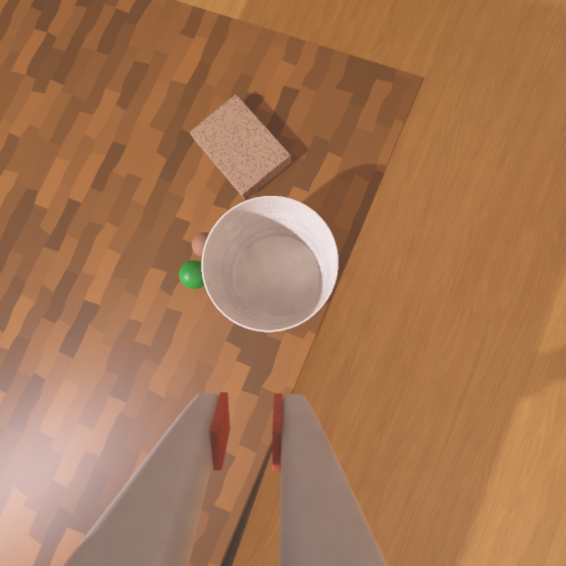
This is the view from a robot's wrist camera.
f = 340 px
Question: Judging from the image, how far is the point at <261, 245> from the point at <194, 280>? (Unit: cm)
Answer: 9.2

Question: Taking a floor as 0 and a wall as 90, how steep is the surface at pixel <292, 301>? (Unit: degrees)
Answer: 0

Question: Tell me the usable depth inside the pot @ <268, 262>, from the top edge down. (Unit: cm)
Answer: 8.9

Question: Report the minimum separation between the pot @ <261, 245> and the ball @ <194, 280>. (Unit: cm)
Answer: 2.8

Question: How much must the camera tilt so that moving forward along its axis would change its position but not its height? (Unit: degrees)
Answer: 81

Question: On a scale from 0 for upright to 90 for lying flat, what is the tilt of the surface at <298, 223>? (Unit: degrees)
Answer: 11

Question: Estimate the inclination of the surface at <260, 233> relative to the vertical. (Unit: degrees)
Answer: 15

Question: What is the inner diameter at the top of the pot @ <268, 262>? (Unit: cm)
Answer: 13.0

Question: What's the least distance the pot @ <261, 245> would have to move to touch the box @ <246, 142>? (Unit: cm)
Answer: 5.1

